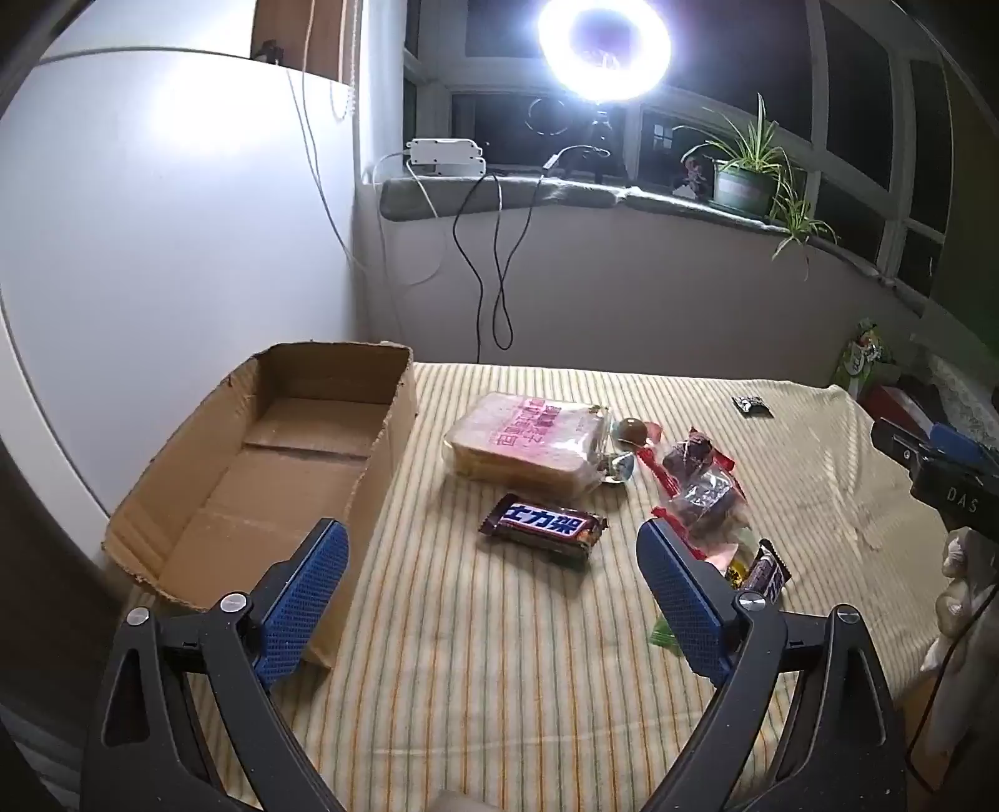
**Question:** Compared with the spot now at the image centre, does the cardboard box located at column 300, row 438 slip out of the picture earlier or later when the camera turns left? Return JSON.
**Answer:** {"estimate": "later"}

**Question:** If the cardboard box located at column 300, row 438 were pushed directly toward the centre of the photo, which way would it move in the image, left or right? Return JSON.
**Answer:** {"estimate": "right"}

